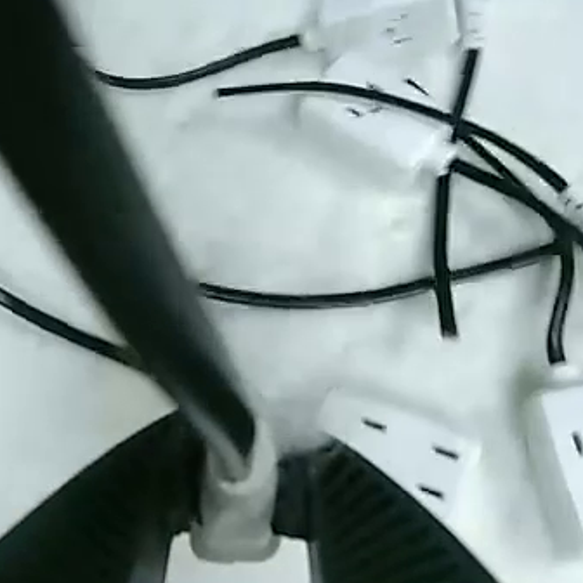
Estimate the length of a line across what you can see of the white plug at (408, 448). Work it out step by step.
Physical span ≈ 4.8 cm
Opposite edges: (327, 399), (459, 480)
Span in the image = √((459 − 327)² + (480 − 399)²) = 155 px
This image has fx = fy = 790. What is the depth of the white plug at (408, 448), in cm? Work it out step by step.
Distance = focal length × physical span ÷ span in the image = 790 × 4.8 ÷ 155 = 24.5 cm
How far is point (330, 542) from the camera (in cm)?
10.3
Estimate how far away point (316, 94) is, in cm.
30.0
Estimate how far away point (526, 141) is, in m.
0.295
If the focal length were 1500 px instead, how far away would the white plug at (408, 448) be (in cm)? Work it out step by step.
Distance = focal length × physical span ÷ span in the image = 1500 × 4.8 ÷ 155 = 46.5 cm
